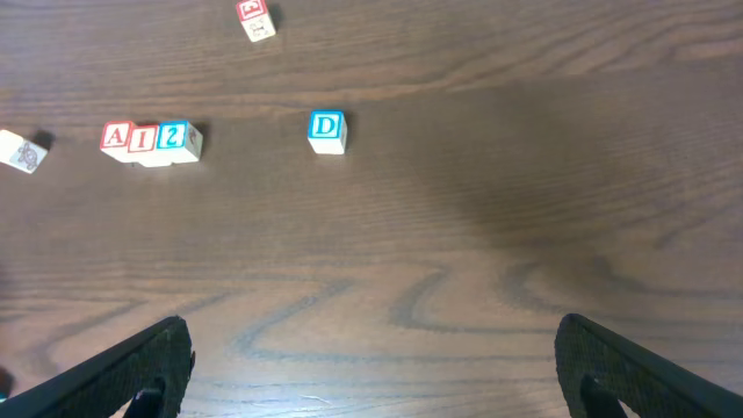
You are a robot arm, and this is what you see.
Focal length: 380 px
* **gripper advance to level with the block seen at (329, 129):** 27.4cm.
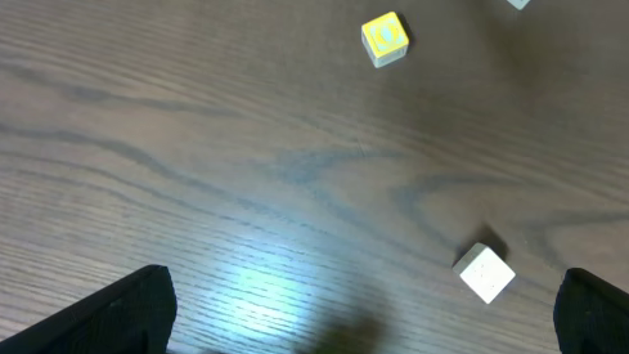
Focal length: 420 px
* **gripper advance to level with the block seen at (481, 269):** 16.6cm.
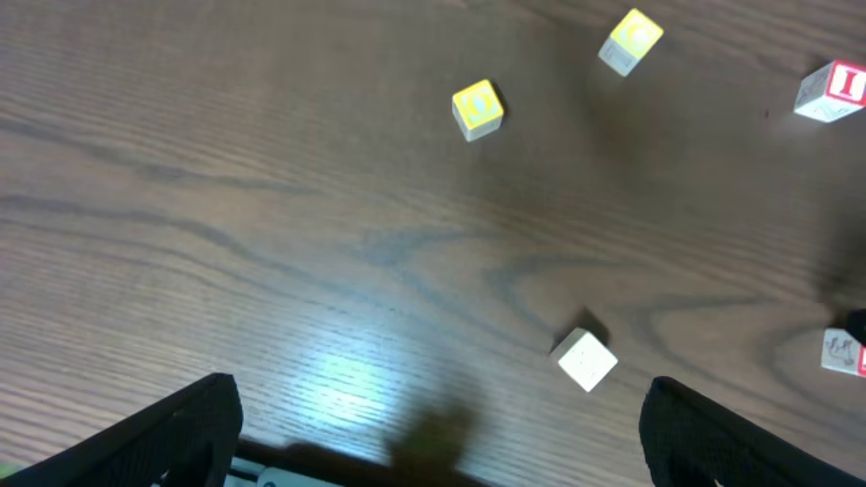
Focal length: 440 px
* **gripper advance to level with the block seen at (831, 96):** 26.1cm.
